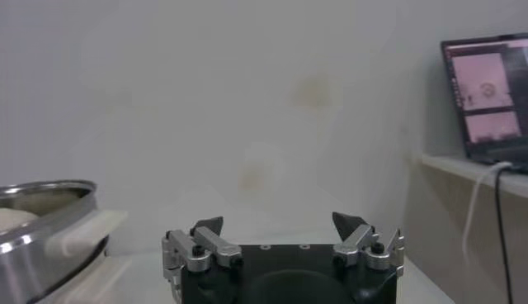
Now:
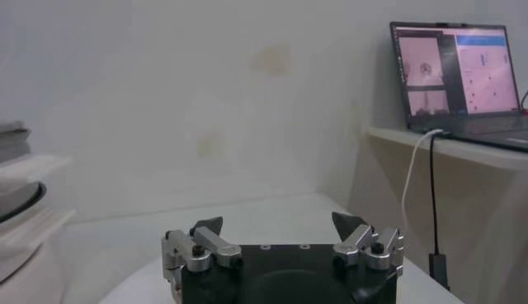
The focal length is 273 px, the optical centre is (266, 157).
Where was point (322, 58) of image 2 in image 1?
[365, 86]
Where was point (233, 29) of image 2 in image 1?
[272, 66]
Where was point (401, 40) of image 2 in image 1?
[455, 59]
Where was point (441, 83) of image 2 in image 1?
[508, 103]
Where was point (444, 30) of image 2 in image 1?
[509, 43]
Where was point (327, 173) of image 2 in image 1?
[376, 204]
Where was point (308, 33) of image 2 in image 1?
[349, 63]
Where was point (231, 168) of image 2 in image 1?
[274, 202]
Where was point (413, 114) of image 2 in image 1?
[473, 141]
